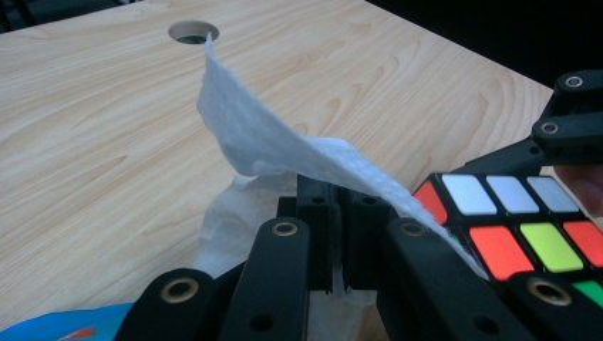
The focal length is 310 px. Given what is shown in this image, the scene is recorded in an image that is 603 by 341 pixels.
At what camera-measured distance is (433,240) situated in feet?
0.221

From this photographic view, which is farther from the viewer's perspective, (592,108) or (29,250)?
(29,250)

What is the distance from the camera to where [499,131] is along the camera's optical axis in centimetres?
28.4

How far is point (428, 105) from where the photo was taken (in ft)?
0.960

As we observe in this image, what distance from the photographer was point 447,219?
0.089 m

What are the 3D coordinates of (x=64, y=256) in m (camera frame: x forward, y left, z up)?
(0.157, 0.121, -0.045)

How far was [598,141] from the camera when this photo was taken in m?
0.105

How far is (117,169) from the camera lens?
19.5 centimetres

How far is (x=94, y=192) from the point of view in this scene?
0.183m

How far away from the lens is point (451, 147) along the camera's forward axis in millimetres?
259

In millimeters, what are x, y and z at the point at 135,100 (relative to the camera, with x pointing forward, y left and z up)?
(238, 127, 54)

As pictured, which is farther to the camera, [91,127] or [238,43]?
[238,43]

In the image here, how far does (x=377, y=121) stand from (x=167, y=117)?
0.170 meters

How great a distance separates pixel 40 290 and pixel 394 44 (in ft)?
1.249

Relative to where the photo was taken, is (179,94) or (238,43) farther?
(238,43)

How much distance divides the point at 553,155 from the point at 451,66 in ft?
0.909

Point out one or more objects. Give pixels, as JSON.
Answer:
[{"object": "white tissue", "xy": [270, 142]}]

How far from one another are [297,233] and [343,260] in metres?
0.020
